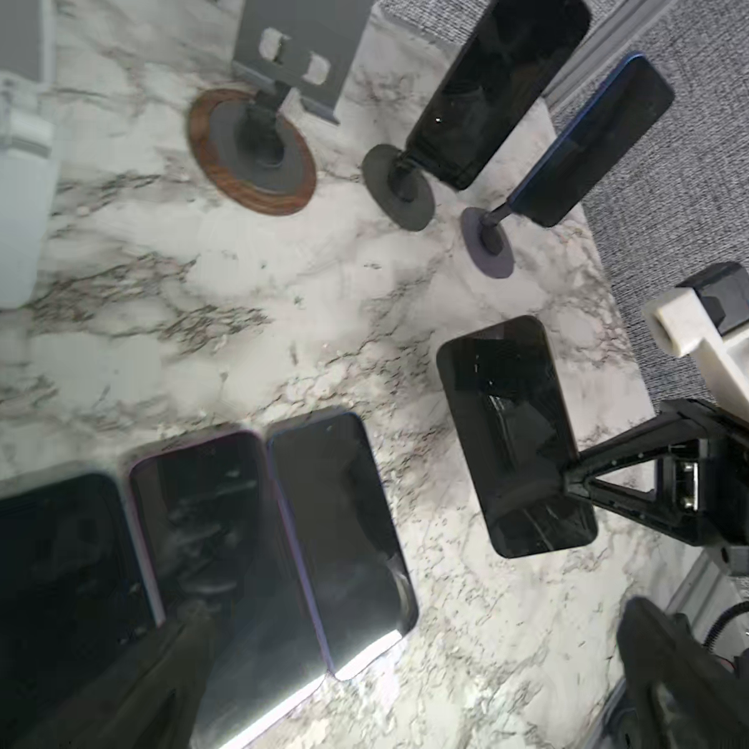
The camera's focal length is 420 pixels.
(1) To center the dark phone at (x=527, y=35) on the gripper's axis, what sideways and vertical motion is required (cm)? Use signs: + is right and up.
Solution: [8.4, 16.2]
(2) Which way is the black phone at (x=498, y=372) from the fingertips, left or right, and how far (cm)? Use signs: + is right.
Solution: 5.6
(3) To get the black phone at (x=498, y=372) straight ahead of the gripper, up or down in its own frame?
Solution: down
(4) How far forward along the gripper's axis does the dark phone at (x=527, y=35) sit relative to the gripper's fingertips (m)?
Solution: 0.305
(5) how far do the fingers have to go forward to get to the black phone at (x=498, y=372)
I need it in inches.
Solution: 7.0
